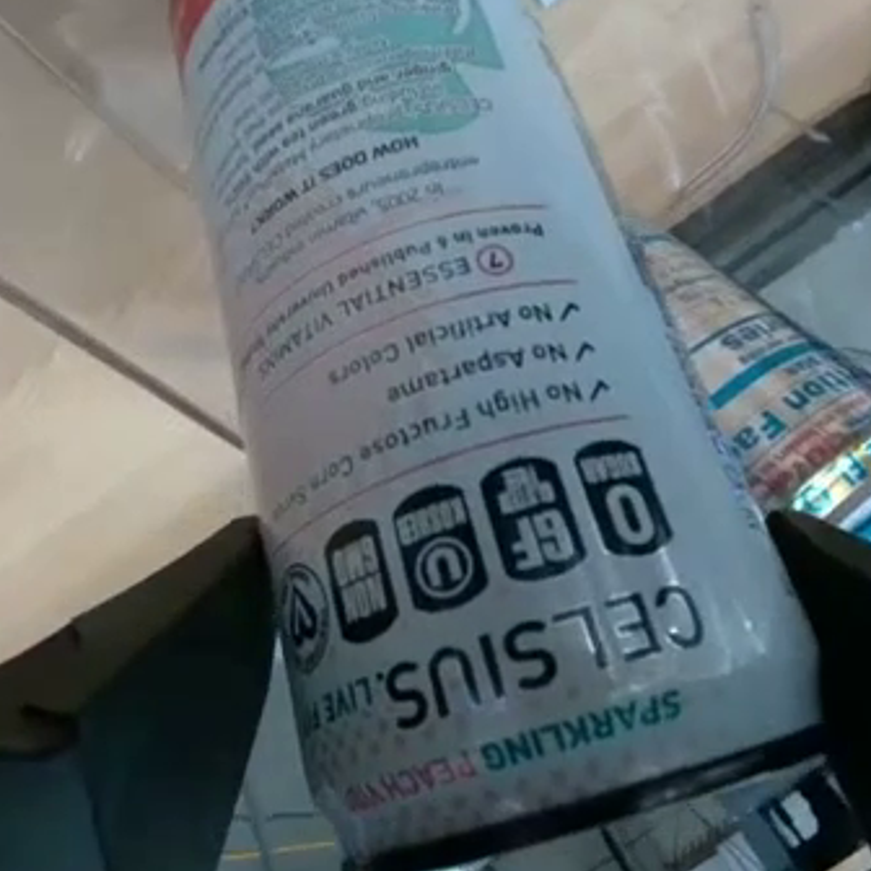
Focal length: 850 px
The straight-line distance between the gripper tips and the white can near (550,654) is 30 mm.
